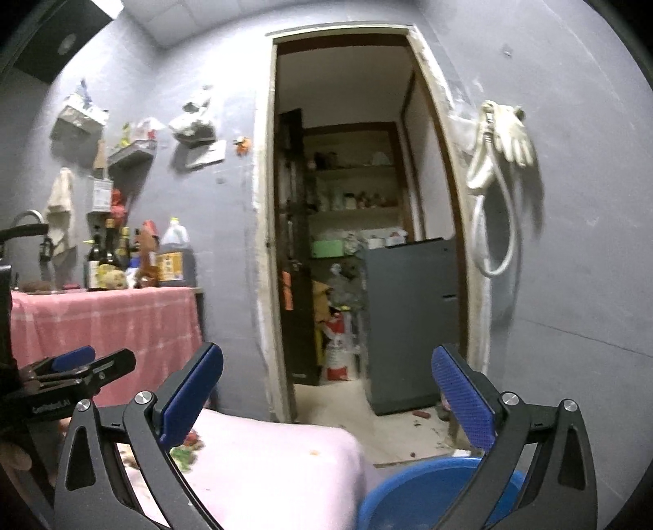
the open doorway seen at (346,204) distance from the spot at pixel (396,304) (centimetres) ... 121
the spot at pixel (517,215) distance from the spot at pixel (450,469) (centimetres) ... 73
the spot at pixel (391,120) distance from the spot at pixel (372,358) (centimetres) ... 204
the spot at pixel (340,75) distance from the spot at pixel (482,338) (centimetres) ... 177
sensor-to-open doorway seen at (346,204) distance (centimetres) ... 207
